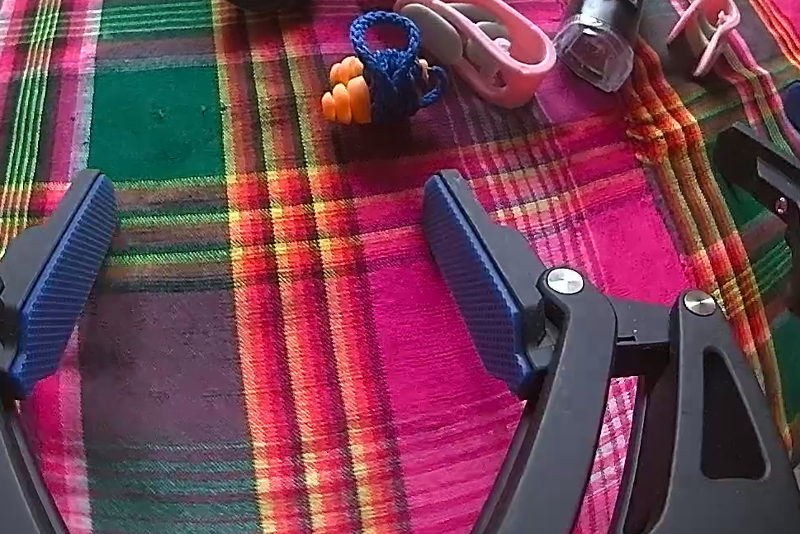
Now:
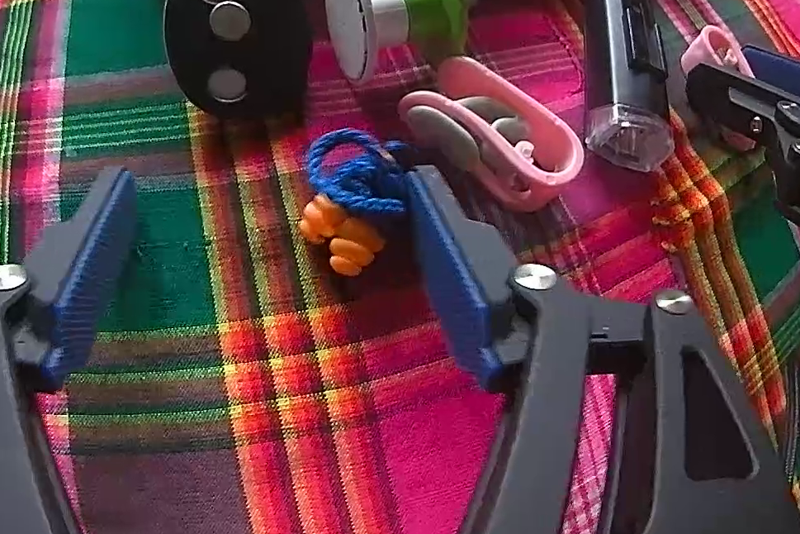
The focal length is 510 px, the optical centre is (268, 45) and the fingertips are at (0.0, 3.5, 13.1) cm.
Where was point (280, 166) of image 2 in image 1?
[290, 51]
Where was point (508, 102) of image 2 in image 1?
[490, 10]
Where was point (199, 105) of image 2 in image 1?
out of view
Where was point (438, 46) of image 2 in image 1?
out of view
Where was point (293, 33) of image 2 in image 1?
out of view
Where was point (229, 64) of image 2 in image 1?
out of view
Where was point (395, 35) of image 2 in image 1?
out of view
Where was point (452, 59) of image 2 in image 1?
out of view
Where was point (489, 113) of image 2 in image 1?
[474, 16]
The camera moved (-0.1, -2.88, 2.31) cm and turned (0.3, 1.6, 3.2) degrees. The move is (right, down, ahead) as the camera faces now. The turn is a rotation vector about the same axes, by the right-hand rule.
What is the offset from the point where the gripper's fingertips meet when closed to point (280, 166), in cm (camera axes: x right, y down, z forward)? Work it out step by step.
Match in image 1: (290, 51)
Lens distortion: small
Corrected for the turn = (290, 51) rotated by (-0.3, -1.6, -3.2) degrees = (276, 53)
Shift in y = 53 − 166 = -113 px
Pixels from centre = 53 − 45 = 8 px
Depth = (focal length × move down − pixels from centre × move ahead) ÷ shift = (510 × (-2.88) − 8 × 2.31) ÷ (-113) = (-1468.8 − 18.48) ÷ (-113) = -1487.28 ÷ (-113) = 13.2 cm
Right of the camera = (x − centre x) × depth ÷ focal length = (280 − 268) × 13.2 ÷ 510 = 0.3 cm
Down from the camera = (y − centre y) × depth ÷ focal length = (166 − 45) × 13.2 ÷ 510 = 3.1 cm
Offset = (right, down, depth) − fingertips = (0.3, 3.1, 13.2) − (0.0, 3.5, 13.1) = (0.3, -0.4, 0.1) cm
Would closing now pinch that exact spot? yes
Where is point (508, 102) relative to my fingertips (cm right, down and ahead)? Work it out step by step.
Match in image 1: (490, 10)
Lens distortion: too large to triangulate
Depth by eye ≈ 12.3 cm
Right of the camera ≈ 6.3 cm
Down from the camera ≈ 1.5 cm
Offset = (right, down, depth) − fingertips = (6.3, 1.5, 12.3) − (0.0, 3.5, 13.1) = (6.3, -2.0, -0.8) cm
Would closing now pinch that exact spot? no
